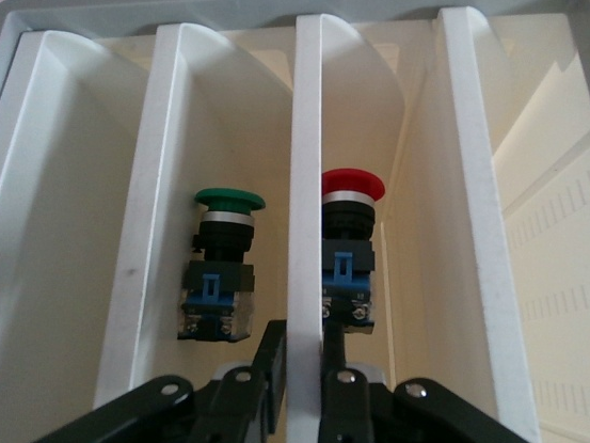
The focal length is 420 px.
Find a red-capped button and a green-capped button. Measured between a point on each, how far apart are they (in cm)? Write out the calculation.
Red-capped button: at (339, 179), depth ≈ 21.3 cm
Green-capped button: at (221, 199), depth ≈ 21.8 cm
Gap across the image ≈ 6.3 cm
Depth gap = 21.8 - 21.3 = 0.5 cm
Total distance = √(gap across the image² + depth gap²) = √(6.3² + 0.5²) = 6.3 cm
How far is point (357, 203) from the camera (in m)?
0.210
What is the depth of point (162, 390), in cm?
11.1
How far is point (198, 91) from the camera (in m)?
0.221
